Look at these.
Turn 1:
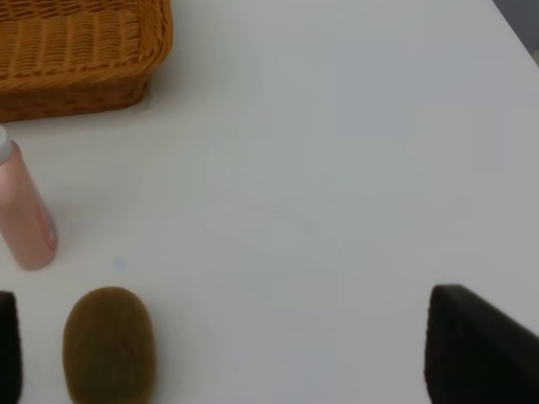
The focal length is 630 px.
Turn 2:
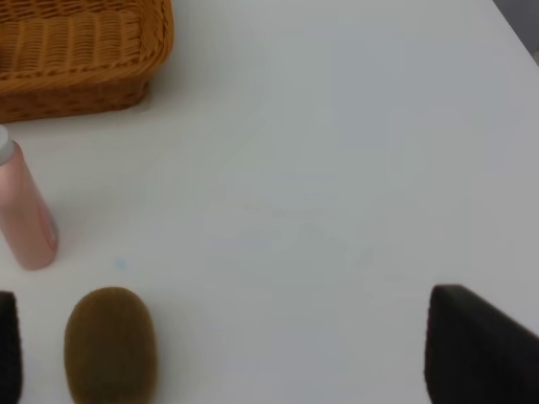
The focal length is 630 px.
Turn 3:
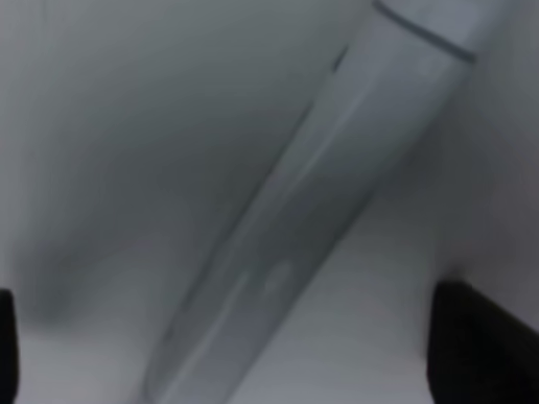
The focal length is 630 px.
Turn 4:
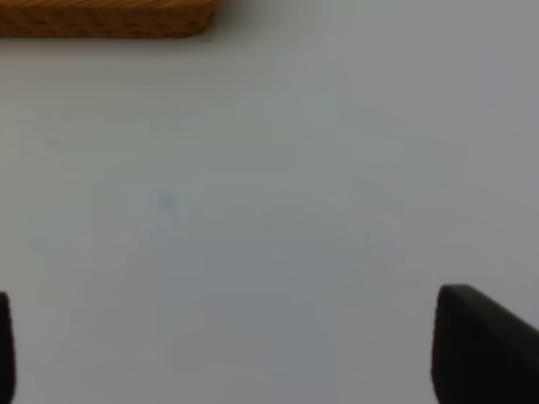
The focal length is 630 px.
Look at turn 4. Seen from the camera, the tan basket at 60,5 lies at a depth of 45 cm.
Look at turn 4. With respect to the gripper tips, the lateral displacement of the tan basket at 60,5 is 11 cm left.
